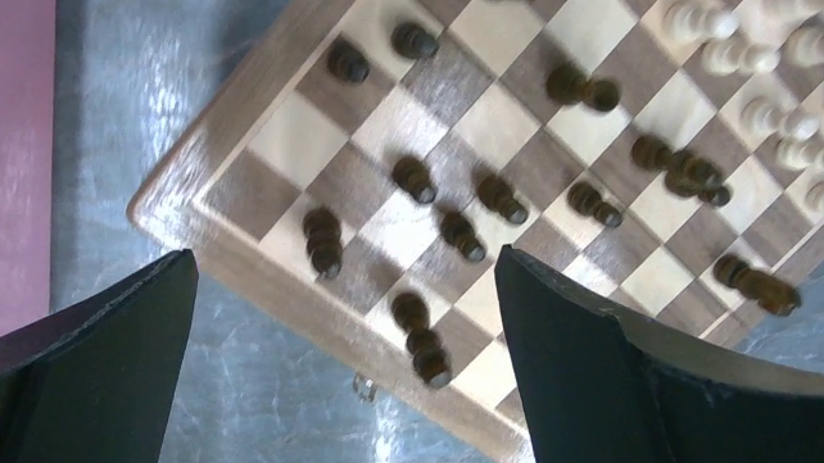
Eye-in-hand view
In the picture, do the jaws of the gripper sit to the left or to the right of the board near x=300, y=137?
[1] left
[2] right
2

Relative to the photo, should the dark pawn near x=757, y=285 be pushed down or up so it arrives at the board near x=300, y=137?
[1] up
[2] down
1

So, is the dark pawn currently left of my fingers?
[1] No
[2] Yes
1

